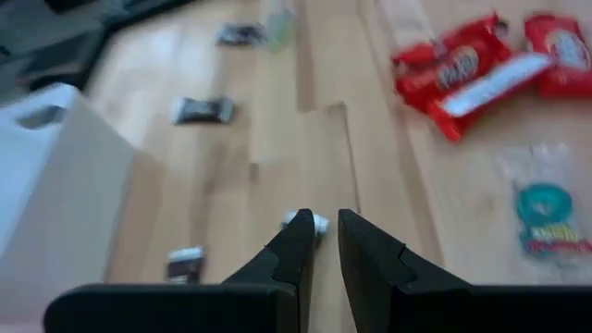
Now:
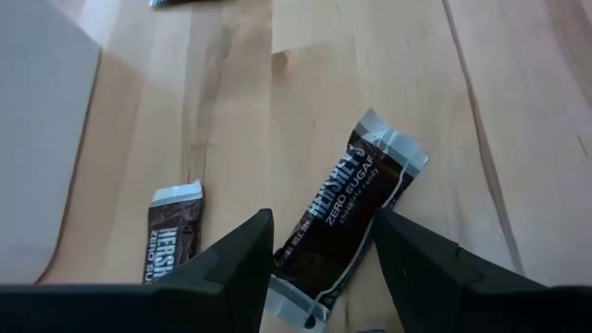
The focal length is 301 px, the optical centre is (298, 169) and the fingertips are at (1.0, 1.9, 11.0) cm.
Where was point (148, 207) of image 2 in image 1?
[167, 262]
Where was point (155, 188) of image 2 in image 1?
[170, 250]
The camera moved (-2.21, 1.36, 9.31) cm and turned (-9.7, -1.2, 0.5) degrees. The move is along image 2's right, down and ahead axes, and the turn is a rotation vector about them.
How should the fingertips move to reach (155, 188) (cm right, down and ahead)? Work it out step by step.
Match in image 1: (170, 250)
Lens distortion: small
With the camera's turn undone = (170, 250) rotated by (9.7, 1.2, -0.5) degrees = (182, 198)
Shift in x = 182 - 155 = 27 px
Pixels from centre = 182 - 298 = -116 px
Depth = (focal length · move right - pixels from centre · move ahead) / shift = (301 · (-2.21) - (-116) · 9.31) / 27 = (-665.21 - (-1079.96)) / 27 = 414.75 / 27 = 15.4 cm
Right of the camera = (x - centre x) · depth / focal length = (155 - 298) · 15.4 / 301 = -7.3 cm
Down from the camera = (y - centre y) · depth / focal length = (188 - 169) · 15.4 / 301 = 1.0 cm
Offset = (right, down, depth) - fingertips = (-7.3, 1.0, 15.4) - (1.0, 1.9, 11.0) = (-8.3, -0.9, 4.4) cm
Between the fingers? no
